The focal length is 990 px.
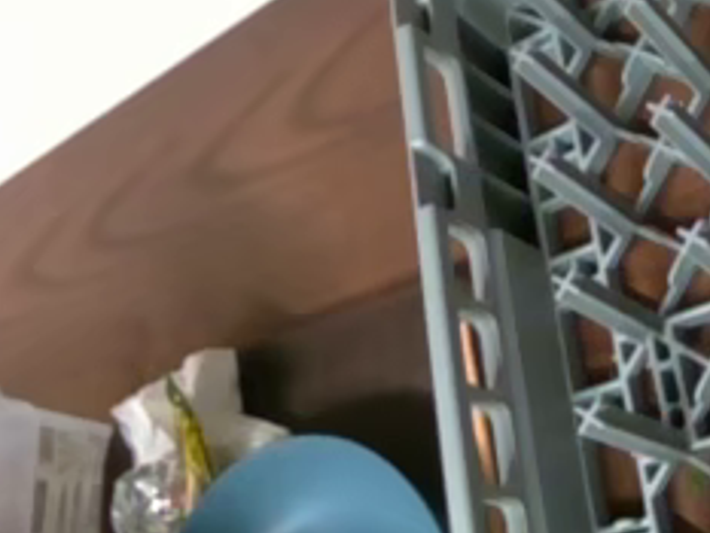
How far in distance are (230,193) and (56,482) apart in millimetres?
206

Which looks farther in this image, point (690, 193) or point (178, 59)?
point (178, 59)

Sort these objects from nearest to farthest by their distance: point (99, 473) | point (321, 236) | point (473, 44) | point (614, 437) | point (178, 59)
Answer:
point (614, 437), point (473, 44), point (321, 236), point (99, 473), point (178, 59)

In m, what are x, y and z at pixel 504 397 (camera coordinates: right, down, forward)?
(0.061, 0.053, 0.398)

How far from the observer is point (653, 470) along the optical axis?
0.40 meters

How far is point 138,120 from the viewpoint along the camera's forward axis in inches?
30.11

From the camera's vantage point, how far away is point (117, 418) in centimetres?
64.1

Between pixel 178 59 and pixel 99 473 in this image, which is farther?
pixel 178 59

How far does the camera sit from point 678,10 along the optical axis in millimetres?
454

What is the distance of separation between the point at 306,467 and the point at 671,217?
0.22m

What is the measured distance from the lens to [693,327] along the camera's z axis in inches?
16.05

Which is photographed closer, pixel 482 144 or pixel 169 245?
pixel 482 144

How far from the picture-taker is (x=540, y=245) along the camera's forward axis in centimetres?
46.6

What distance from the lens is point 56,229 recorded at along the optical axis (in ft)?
2.61

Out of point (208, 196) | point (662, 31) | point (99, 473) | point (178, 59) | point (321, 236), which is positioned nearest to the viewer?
point (662, 31)

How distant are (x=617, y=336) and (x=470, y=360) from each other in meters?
0.07

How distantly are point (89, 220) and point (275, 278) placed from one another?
0.709 feet

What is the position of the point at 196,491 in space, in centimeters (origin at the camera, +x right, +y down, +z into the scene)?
(-7.9, 11.7, 52.9)

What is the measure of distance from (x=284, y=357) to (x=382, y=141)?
0.452 ft

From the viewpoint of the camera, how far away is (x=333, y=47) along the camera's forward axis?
0.64 metres

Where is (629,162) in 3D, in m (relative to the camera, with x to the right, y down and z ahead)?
(0.131, -0.049, 0.457)

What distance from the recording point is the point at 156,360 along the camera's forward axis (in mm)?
667

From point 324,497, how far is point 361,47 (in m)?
0.28
